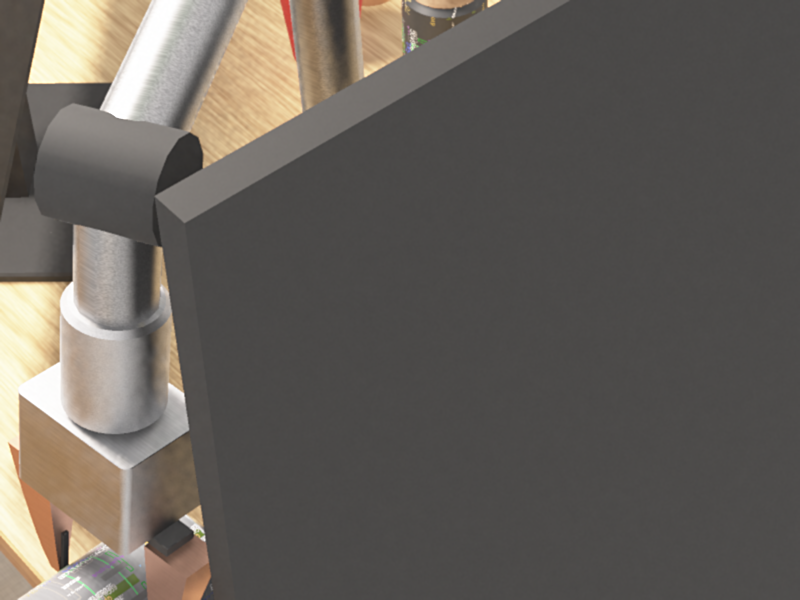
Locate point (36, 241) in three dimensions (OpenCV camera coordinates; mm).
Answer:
(-275, -44, 1484)

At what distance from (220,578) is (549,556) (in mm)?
278

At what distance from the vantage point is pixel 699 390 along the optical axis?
117.2 cm

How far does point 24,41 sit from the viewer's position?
4.779ft

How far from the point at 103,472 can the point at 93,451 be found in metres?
0.011

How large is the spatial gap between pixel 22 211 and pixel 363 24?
1.144 feet

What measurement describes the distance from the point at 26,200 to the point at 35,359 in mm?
157

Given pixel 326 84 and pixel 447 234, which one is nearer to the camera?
pixel 447 234

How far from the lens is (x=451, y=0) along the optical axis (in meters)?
1.472

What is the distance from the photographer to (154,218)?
0.833m

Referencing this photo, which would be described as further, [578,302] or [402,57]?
[578,302]

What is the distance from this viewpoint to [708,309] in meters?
1.117

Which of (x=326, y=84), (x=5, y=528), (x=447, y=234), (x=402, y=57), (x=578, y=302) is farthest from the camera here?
(x=5, y=528)

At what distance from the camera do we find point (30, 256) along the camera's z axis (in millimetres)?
1474

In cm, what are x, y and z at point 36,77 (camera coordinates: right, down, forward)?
(-30.2, -18.5, 163.0)

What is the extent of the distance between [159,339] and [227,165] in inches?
5.68

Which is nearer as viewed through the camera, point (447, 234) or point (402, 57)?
point (402, 57)

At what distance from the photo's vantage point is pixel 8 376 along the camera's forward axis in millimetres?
1406

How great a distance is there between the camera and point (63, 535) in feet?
3.379

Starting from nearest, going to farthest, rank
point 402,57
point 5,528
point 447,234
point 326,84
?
point 402,57, point 447,234, point 326,84, point 5,528

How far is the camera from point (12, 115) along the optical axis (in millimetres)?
1413

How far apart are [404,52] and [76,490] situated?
674mm

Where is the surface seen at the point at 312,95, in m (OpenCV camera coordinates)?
(-0.052, -0.121, 1.159)
